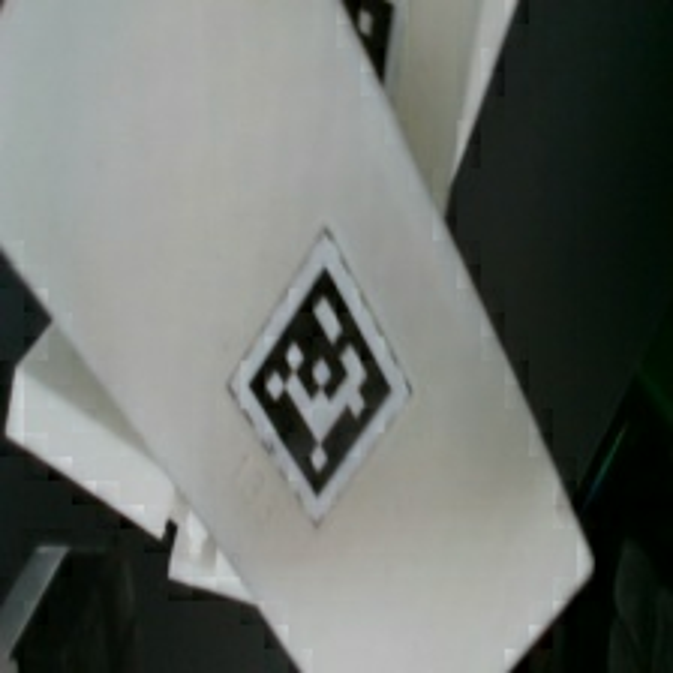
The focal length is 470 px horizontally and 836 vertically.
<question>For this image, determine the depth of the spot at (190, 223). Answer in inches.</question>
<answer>about 3.1 in</answer>
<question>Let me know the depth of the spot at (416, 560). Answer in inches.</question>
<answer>about 3.9 in</answer>
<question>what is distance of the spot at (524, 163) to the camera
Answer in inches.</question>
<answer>about 10.1 in</answer>
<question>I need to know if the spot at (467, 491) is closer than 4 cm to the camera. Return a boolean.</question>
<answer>false</answer>
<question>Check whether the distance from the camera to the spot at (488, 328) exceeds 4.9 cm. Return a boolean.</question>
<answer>true</answer>
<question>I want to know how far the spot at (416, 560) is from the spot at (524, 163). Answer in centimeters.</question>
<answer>about 19.2 cm</answer>
